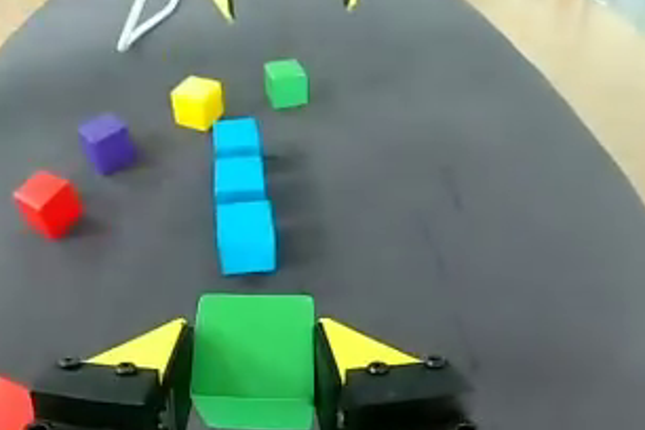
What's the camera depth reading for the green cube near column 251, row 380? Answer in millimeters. 93
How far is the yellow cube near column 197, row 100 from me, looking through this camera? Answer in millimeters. 343
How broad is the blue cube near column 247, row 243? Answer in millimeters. 30
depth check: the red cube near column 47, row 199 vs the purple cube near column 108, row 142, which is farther purple cube
